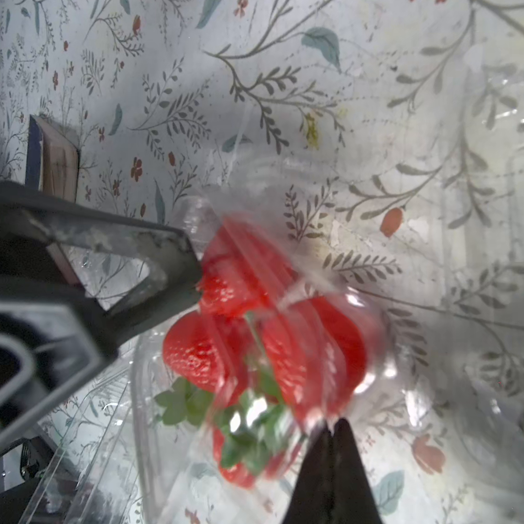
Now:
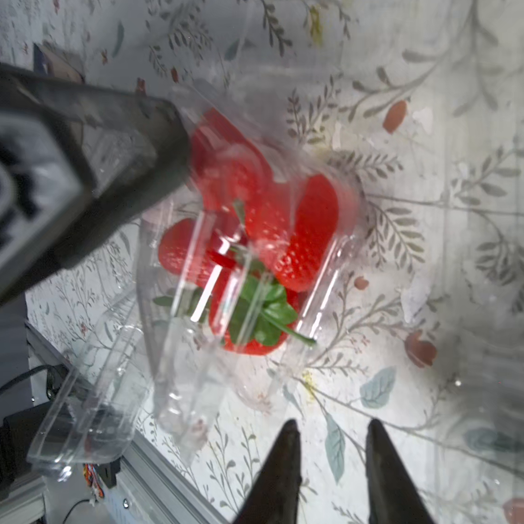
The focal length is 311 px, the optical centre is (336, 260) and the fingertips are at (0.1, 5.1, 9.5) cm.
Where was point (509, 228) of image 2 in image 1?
[511, 340]
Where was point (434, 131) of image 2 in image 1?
[431, 240]
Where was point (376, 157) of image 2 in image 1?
[374, 258]
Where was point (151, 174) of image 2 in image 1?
[161, 296]
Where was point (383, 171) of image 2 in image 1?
[382, 272]
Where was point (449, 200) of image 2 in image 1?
[449, 307]
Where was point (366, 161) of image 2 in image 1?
[365, 261]
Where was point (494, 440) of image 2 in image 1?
out of view
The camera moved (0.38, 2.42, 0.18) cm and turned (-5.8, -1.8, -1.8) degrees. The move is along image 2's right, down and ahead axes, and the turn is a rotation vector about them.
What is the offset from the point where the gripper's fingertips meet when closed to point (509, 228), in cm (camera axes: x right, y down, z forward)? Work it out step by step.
Match in image 1: (511, 340)
Lens distortion: small
Corrected for the turn = (511, 340) rotated by (5.8, 1.8, 1.8) degrees = (518, 314)
Parallax in y = 314 - 228 = 86 px
Pixels from centre = 314 - 260 = 54 px
Depth = (focal length · move down - pixels from centre · move ahead) / parallax = (311 · 2.42 - 54 · 0.18) / 86 = (752.62 - 9.72) / 86 = 742.9 / 86 = 8.6 cm
Right of the camera = (x - centre x) · depth / focal length = (509 - 336) · 8.6 / 311 = 4.8 cm
Down from the camera = (y - centre y) · depth / focal length = (228 - 260) · 8.6 / 311 = -0.9 cm
From the fingertips = (right, down, depth) - fingertips = (4.8, -0.9, 8.6) - (0.1, 5.1, 9.5) = (4.7, -6.0, -0.9) cm
Would the fingertips close on that exact spot? no
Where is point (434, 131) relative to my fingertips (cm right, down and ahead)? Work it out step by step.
Match in image 1: (431, 240)
Lens distortion: small, but non-square pixels can throw off triangulation
Estimated depth ≈ 10.5 cm
Right of the camera ≈ 3.3 cm
Down from the camera ≈ -4.0 cm
From the fingertips = (right, down, depth) - fingertips = (3.3, -4.0, 10.5) - (0.1, 5.1, 9.5) = (3.2, -9.1, 1.0) cm
Would the fingertips close on that exact spot? no
